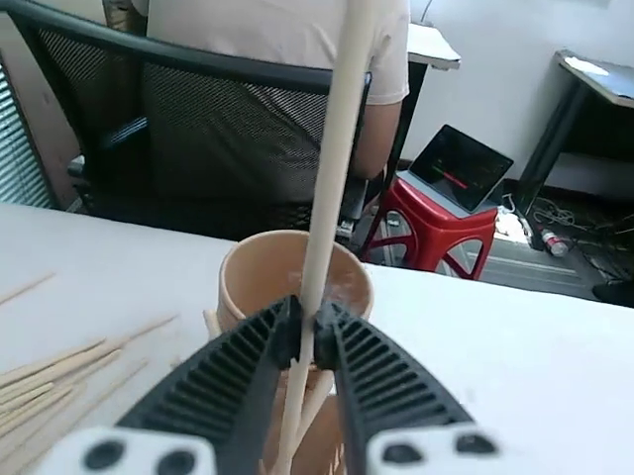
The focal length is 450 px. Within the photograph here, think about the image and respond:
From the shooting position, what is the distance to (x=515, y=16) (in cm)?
166.5

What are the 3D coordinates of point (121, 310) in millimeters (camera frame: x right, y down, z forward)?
(-181, 76, 430)

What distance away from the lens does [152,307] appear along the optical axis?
0.44 m

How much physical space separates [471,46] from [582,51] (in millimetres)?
432

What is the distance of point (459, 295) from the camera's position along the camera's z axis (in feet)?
1.64

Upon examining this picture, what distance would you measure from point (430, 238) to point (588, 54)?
1.17 meters

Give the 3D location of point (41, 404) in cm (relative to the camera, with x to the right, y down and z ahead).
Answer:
(-20.7, 13.3, 34.6)

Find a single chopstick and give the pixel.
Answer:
[337,148]

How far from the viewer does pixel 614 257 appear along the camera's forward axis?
1.92m

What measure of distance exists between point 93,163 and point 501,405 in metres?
0.65

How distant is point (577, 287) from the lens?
1750 mm

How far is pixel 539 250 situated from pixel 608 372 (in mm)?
1587

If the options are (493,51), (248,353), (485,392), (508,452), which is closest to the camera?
(508,452)

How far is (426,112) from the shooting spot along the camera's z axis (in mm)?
1931

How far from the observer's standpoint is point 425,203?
119.1 centimetres

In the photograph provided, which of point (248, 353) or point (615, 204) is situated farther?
point (615, 204)

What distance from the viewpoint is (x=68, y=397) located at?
1.172 feet

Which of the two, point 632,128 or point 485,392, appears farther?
point 632,128
